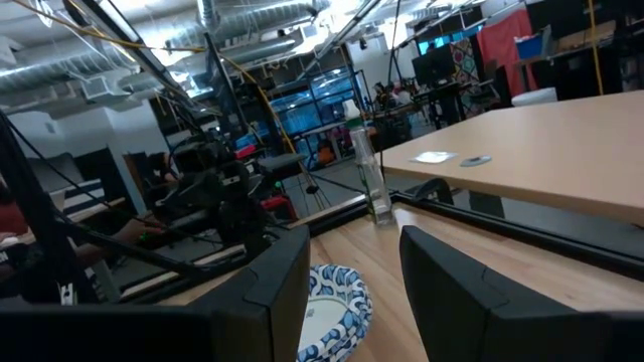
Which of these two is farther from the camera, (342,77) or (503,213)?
(342,77)

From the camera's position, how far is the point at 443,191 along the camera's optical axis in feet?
2.454

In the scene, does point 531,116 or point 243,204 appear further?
point 531,116

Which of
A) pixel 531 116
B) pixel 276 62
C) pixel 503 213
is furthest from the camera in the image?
pixel 276 62

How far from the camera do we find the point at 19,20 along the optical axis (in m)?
3.023

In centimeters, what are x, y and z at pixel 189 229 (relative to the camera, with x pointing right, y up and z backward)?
(-43.8, -15.4, -106.0)

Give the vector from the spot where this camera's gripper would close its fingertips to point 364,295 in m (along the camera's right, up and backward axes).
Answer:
(0.035, -0.109, -0.261)

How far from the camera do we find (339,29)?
4.948m

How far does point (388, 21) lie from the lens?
17.176 feet

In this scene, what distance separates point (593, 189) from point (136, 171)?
416.4cm

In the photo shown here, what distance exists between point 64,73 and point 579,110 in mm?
4424

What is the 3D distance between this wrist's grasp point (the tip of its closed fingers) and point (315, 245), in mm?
621

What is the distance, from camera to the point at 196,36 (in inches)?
144.58

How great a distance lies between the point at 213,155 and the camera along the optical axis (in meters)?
0.639

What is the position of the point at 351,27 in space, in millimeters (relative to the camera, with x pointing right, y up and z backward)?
(403, 2283, -4804)

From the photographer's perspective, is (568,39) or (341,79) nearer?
(568,39)

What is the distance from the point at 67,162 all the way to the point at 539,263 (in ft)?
13.353

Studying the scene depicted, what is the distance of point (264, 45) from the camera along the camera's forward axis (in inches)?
184.16

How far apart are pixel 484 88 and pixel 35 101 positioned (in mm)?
5156

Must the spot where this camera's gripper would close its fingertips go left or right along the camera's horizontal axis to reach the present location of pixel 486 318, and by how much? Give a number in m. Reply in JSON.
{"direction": "right", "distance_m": 0.019}

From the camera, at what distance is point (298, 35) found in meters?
4.748

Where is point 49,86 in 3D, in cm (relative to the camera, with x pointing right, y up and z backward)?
(-307.6, 107.0, -362.4)

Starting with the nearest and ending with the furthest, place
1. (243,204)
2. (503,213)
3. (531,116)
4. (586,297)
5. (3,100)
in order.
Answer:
(586,297) < (503,213) < (243,204) < (531,116) < (3,100)

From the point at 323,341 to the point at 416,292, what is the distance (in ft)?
0.833

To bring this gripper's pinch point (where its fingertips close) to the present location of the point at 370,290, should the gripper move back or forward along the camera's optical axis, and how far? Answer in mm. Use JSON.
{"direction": "forward", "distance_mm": 373}

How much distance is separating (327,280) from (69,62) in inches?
165.65

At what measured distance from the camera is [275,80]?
5235mm
